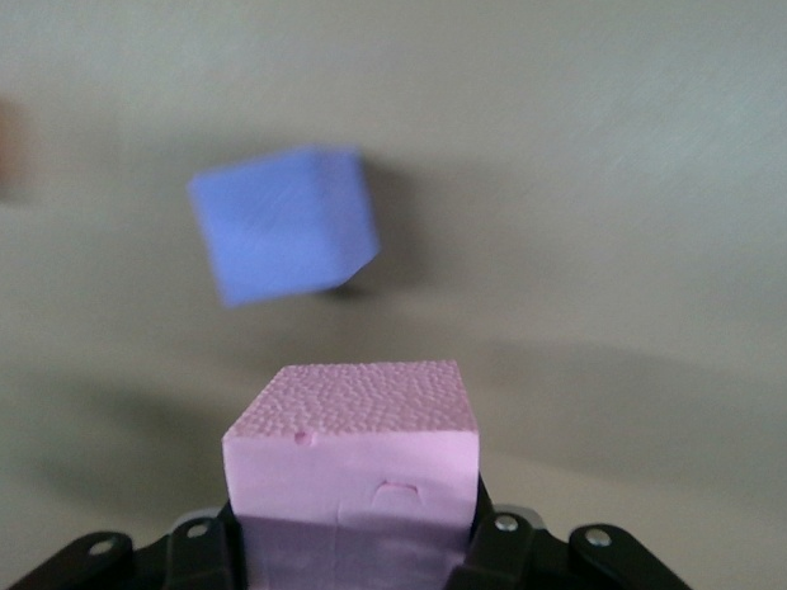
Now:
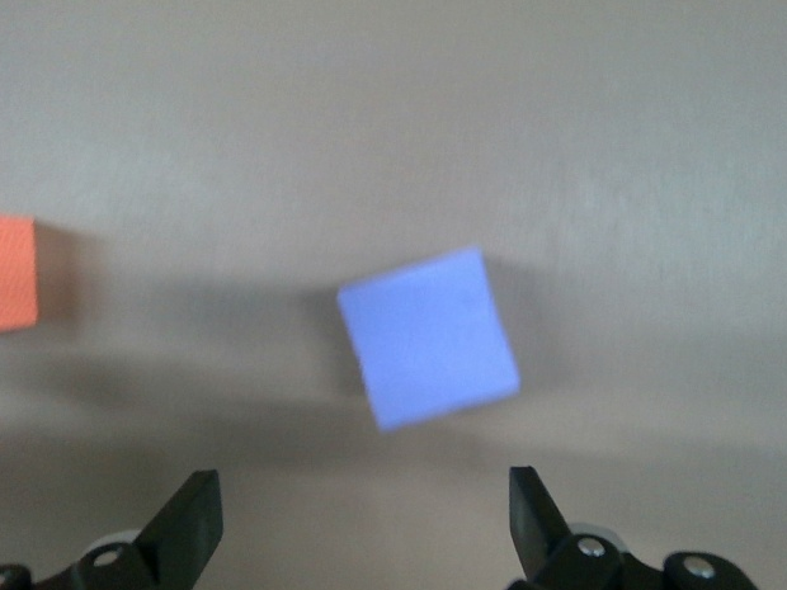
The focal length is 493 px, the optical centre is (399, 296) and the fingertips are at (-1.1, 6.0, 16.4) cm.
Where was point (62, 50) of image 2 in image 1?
out of view
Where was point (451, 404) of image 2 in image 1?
[286, 289]
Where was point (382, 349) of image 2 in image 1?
[230, 233]
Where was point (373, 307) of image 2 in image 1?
[227, 194]
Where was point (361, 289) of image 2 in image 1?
[217, 177]
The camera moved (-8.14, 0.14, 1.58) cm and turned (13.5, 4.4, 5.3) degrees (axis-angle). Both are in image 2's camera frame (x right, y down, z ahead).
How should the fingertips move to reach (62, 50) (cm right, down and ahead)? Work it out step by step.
In image 1: out of view, so can't triangulate
Estimated depth ≈ 25.4 cm
Right of the camera ≈ -17.6 cm
Down from the camera ≈ -12.9 cm
Offset = (right, down, depth) - fingertips = (-17.6, -12.9, 25.4) - (-1.1, 6.0, 16.4) = (-16.5, -18.9, 9.0) cm
Between the fingers? no
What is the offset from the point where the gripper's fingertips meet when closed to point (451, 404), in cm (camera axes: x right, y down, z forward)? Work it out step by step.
In image 1: (286, 289)
Lens distortion: small
With the camera's turn undone = (286, 289) rotated by (-13.5, -4.4, -5.3) degrees = (247, 421)
Disparity in x = 247 - 451 = -204 px
Pixels from centre = 247 - 399 = -152 px
Depth = (focal length × move right - pixels from centre × move ahead) / disparity = (493 × (-8.14) - (-152) × 1.58) / (-204) = (-4013.02 - (-240.16)) / (-204) = -3772.86 / (-204) = 18.5 cm
Right of the camera = (x - centre x) × depth / focal length = (451 - 399) × 18.5 / 493 = 2.0 cm
Down from the camera = (y - centre y) × depth / focal length = (404 - 296) × 18.5 / 493 = 4.1 cm
Offset = (right, down, depth) - fingertips = (2.0, 4.1, 18.5) - (-1.1, 6.0, 16.4) = (3.1, -1.9, 2.1) cm
Between the fingers? no
